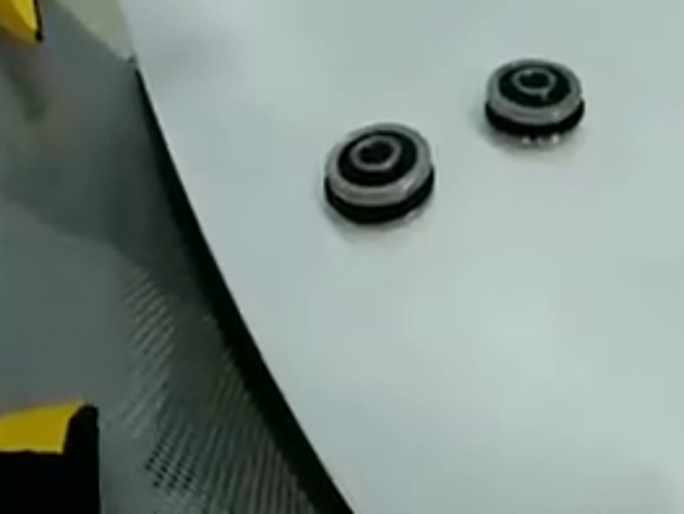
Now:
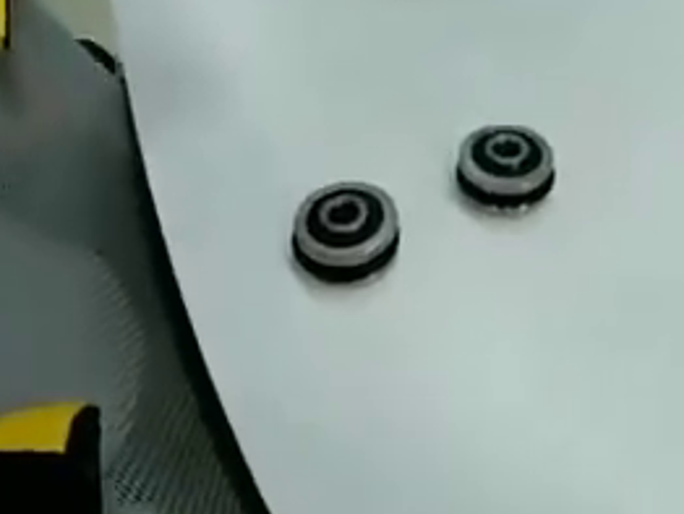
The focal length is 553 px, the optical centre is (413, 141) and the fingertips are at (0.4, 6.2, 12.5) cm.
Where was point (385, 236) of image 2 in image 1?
[419, 173]
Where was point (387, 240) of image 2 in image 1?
[422, 177]
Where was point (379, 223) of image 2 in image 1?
[413, 160]
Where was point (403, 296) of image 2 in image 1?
[440, 235]
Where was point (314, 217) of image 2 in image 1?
[345, 160]
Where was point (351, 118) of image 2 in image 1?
[366, 78]
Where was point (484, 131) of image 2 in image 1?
[509, 66]
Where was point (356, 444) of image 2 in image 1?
[407, 393]
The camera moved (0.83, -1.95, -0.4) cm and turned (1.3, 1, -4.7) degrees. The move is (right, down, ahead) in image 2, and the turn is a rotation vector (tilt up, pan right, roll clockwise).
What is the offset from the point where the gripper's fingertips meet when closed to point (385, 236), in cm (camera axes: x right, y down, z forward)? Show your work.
In image 1: (419, 173)
Lens distortion: small
Corrected for the turn = (419, 173) rotated by (-1.3, -1, 4.7) degrees = (406, 186)
Parallax in y = 186 − 236 = -50 px
Pixels from centre = 186 − 141 = 45 px
Depth = (focal length × move down − pixels from centre × move ahead) / parallax = (553 × (-1.95) − 45 × (-0.4)) / (-50) = (-1078.35 − (-18)) / (-50) = -1060.35 / (-50) = 21.2 cm
Right of the camera = (x − centre x) × depth / focal length = (385 − 413) × 21.2 / 553 = -1.1 cm
Down from the camera = (y − centre y) × depth / focal length = (236 − 141) × 21.2 / 553 = 3.6 cm
From the fingertips = (right, down, depth) − fingertips = (-1.1, 3.6, 21.2) − (0.4, 6.2, 12.5) = (-1.5, -2.6, 8.7) cm
Between the fingers? no
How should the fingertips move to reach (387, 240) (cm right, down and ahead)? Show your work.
In image 1: (422, 177)
Lens distortion: small
Corrected for the turn = (422, 177) rotated by (-1.3, -1, 4.7) degrees = (409, 190)
Parallax in y = 190 − 240 = -50 px
Pixels from centre = 190 − 141 = 49 px
Depth = (focal length × move down − pixels from centre × move ahead) / parallax = (553 × (-1.95) − 49 × (-0.4)) / (-50) = (-1078.35 − (-19.6)) / (-50) = -1058.75 / (-50) = 21.2 cm
Right of the camera = (x − centre x) × depth / focal length = (387 − 413) × 21.2 / 553 = -1.0 cm
Down from the camera = (y − centre y) × depth / focal length = (240 − 141) × 21.2 / 553 = 3.8 cm
From the fingertips = (right, down, depth) − fingertips = (-1.0, 3.8, 21.2) − (0.4, 6.2, 12.5) = (-1.4, -2.4, 8.7) cm
Between the fingers? no
